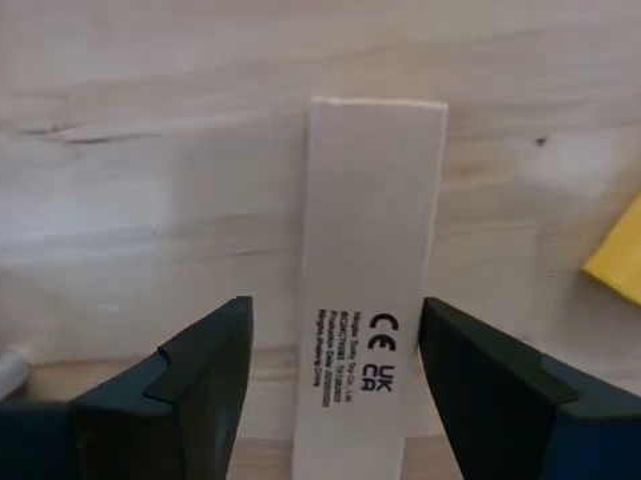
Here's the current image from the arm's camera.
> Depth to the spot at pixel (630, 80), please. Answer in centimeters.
Around 9.8 centimeters.
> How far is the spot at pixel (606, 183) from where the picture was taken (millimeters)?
The depth is 104 millimeters.
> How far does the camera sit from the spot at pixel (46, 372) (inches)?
Approximately 5.1 inches.
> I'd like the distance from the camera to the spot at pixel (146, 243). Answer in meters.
Its depth is about 0.116 meters.
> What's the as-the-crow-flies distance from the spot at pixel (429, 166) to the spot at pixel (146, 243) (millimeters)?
That's roughly 76 millimeters.
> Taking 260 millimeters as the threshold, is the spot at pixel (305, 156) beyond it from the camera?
No.
